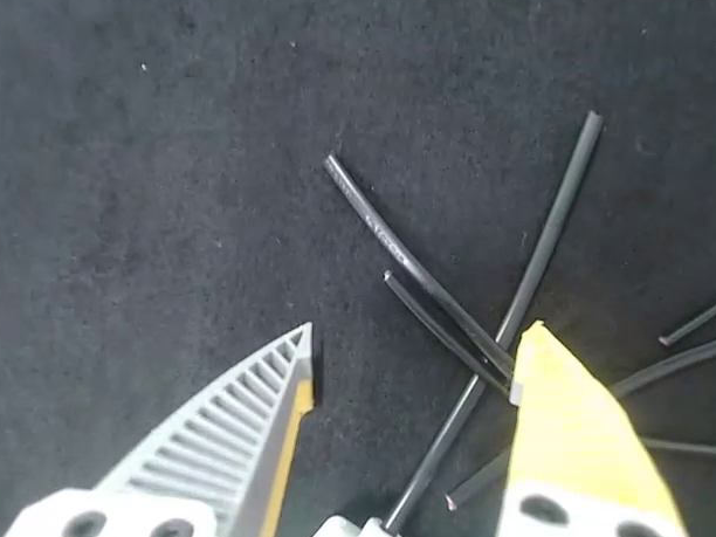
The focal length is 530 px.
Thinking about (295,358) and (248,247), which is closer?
(295,358)

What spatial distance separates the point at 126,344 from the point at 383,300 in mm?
78

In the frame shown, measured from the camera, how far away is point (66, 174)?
0.16 m

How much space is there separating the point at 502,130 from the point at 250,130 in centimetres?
7.3

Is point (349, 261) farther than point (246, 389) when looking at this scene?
Yes

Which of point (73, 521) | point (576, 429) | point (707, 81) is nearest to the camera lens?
point (73, 521)

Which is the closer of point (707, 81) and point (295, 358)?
point (295, 358)

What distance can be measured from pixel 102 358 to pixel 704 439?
0.18 meters

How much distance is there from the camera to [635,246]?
0.500ft

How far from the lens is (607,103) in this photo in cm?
15.1

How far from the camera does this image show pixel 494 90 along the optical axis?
0.498 feet

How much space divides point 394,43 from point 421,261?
0.207 ft

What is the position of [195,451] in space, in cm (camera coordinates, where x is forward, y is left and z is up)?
(8.8, 2.7, -3.0)

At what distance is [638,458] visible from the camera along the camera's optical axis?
8.6 cm

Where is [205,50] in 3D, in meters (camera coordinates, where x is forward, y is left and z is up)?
(0.154, 0.045, 0.064)

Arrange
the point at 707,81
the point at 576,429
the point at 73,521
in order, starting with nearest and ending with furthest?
the point at 73,521 → the point at 576,429 → the point at 707,81

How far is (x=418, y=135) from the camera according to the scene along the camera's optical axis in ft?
0.50

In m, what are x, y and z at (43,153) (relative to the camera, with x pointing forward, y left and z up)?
(0.158, 0.095, 0.035)

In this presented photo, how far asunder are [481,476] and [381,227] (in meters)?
0.08

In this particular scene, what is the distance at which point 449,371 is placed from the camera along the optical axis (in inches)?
6.13

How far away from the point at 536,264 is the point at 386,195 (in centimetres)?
4.7

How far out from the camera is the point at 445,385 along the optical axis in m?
0.16

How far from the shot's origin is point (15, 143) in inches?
6.24
